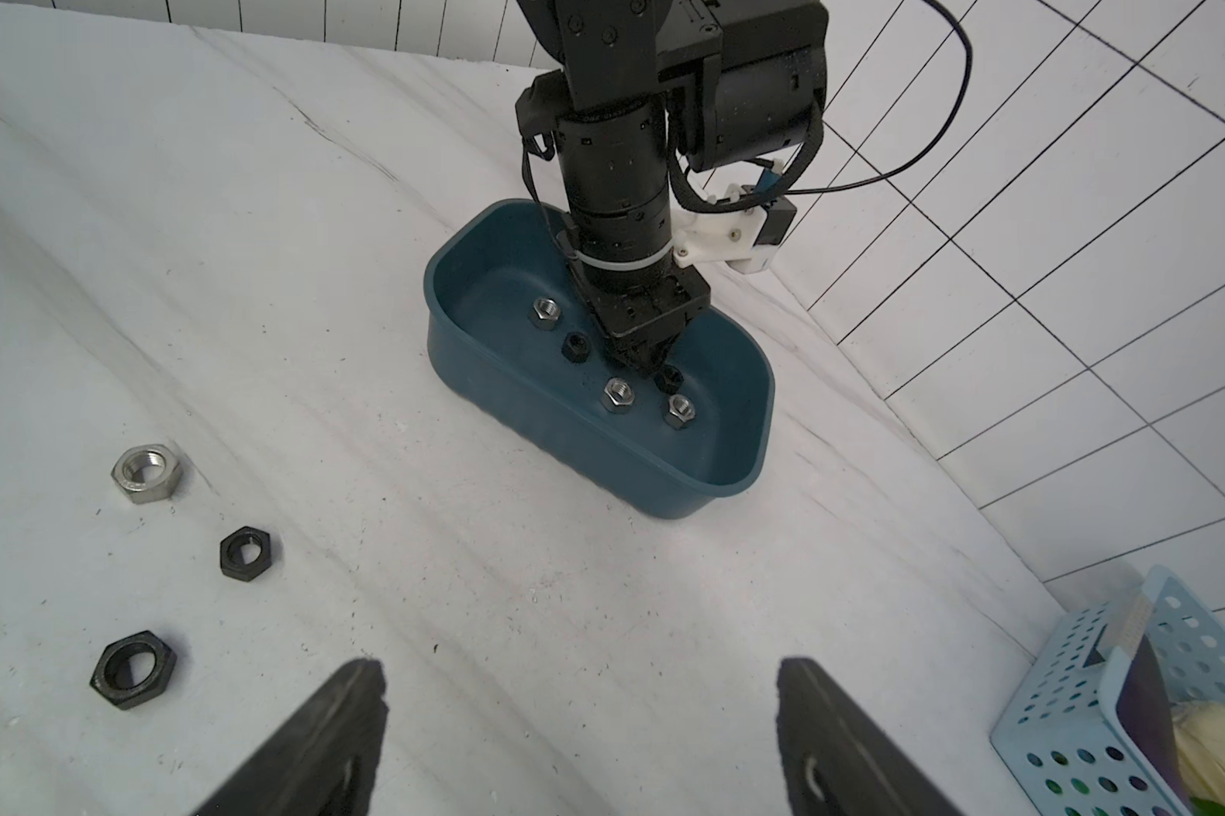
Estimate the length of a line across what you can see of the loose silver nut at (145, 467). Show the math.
Real span ≈ 2.8 cm
Endpoints: (141, 445), (153, 501)
Apparent span = √((153 − 141)² + (501 − 445)²) = 57 px
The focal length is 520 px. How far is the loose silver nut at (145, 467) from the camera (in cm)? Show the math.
Distance = focal length × real span ÷ apparent span = 520 × 2.8 ÷ 57 = 25.5 cm
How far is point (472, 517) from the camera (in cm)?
31.2
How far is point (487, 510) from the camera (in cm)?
31.8
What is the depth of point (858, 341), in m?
0.593
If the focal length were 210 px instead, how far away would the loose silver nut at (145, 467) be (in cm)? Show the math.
Distance = focal length × real span ÷ apparent span = 210 × 2.8 ÷ 57 = 10.3 cm
